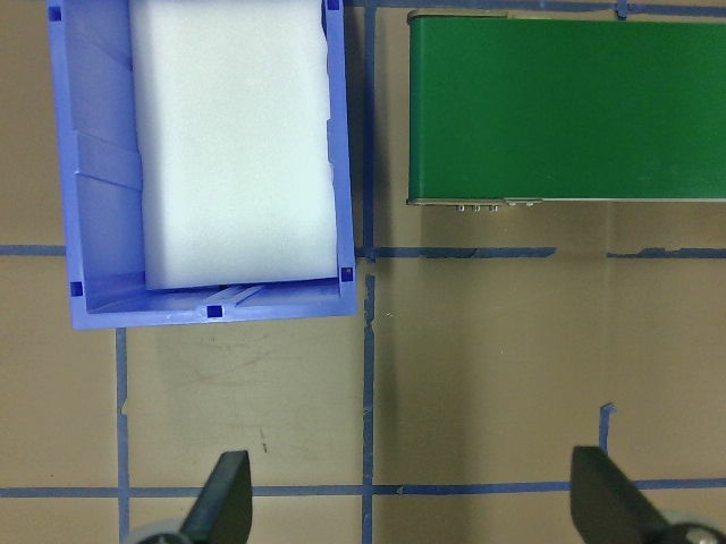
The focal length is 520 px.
**Question:** please estimate depth for the spot at (195, 453)
**Answer:** 52.1cm.

**Question:** please estimate depth for the spot at (258, 239)
**Answer:** 47.9cm.

**Question:** please estimate depth for the spot at (385, 41)
**Answer:** 50.1cm.

**Question:** please estimate depth for the spot at (699, 162)
**Answer:** 44.6cm.

**Question:** please estimate depth for the spot at (640, 428)
**Answer:** 53.1cm.

**Question:** please estimate depth for the spot at (335, 180)
**Answer:** 38.4cm.

**Question:** How far from the camera would you say the spot at (691, 109) is?
**Answer:** 44.4cm.

